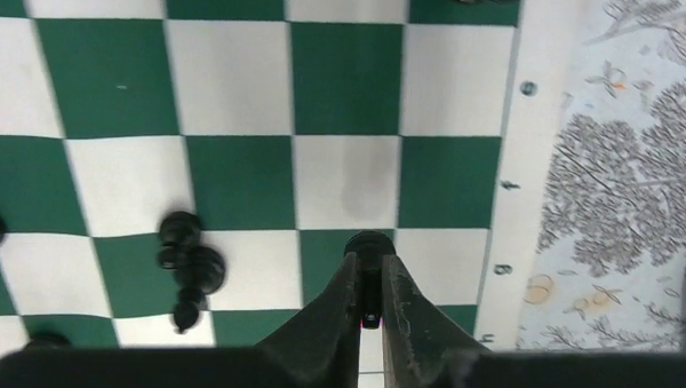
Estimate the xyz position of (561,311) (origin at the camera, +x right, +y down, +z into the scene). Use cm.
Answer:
(9.6, 5.2, 21.0)

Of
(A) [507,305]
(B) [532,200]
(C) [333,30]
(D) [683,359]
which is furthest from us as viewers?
(A) [507,305]

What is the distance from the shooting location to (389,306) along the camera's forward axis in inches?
3.98

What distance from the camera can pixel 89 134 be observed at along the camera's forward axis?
0.554 feet

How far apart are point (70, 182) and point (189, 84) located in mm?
56

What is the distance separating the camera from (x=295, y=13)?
0.506ft

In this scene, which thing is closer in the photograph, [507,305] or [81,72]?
[81,72]

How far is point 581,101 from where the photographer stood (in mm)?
169

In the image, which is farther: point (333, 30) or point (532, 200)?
point (532, 200)

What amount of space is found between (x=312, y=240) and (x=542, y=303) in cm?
10.4

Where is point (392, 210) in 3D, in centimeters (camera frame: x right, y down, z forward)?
(1.9, 0.6, 18.4)

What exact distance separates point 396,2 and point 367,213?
2.90 inches

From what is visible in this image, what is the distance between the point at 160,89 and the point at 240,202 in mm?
46

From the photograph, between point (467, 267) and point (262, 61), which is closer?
point (262, 61)

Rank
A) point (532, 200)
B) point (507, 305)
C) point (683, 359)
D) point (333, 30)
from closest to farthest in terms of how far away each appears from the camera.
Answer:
1. point (683, 359)
2. point (333, 30)
3. point (532, 200)
4. point (507, 305)

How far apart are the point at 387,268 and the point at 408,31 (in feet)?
0.26

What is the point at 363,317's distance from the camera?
126mm

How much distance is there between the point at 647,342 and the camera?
0.22 meters

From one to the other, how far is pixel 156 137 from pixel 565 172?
14.7cm

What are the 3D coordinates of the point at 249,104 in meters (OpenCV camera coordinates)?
(-0.030, -0.029, 0.166)

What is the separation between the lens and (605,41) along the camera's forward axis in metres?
0.16

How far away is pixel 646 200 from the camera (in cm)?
18.7

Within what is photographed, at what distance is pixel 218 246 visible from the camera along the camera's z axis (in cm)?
18.9
